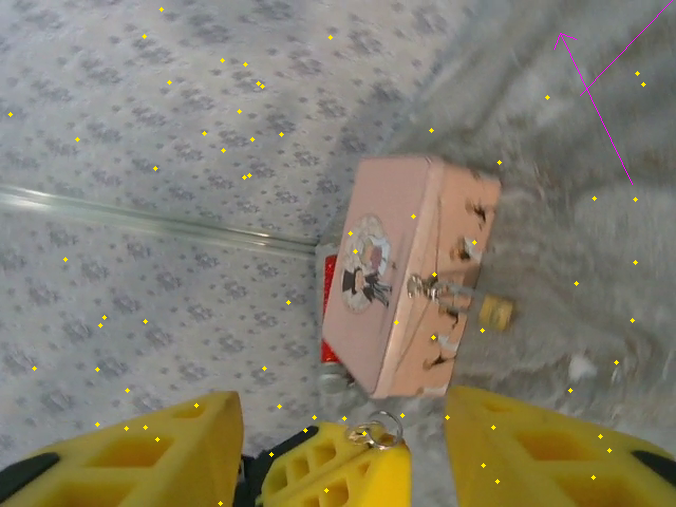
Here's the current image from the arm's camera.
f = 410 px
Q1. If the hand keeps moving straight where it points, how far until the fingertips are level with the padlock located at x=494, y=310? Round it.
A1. Around 9 in to go.

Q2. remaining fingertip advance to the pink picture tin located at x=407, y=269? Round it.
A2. The pink picture tin located at x=407, y=269 is 11 in ahead.

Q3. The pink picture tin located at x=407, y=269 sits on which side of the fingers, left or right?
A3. From what I can see, right.

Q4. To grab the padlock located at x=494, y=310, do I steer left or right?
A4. The padlock located at x=494, y=310? right.

